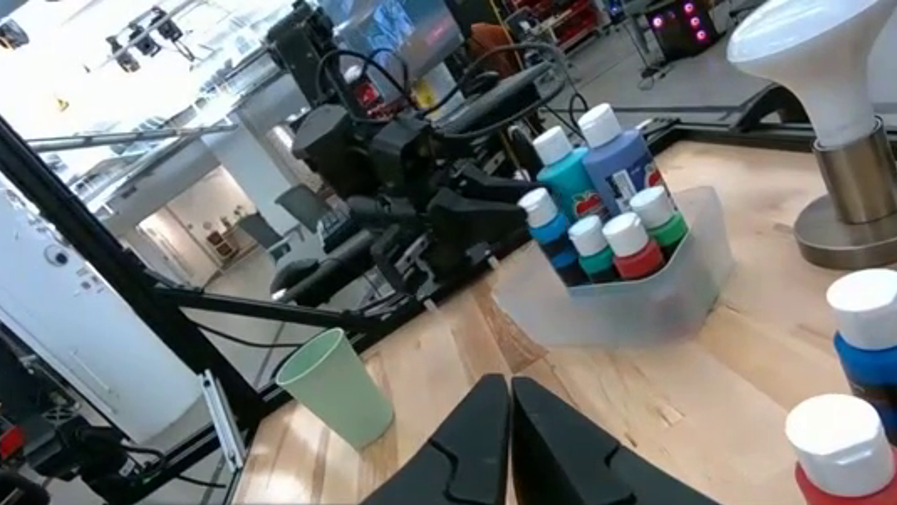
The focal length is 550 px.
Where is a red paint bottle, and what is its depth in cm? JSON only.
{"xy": [637, 254], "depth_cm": 39.3}
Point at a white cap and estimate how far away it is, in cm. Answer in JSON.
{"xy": [869, 296], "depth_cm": 21.1}
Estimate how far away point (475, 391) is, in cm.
9.5
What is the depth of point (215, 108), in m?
4.522
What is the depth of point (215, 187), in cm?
462.8
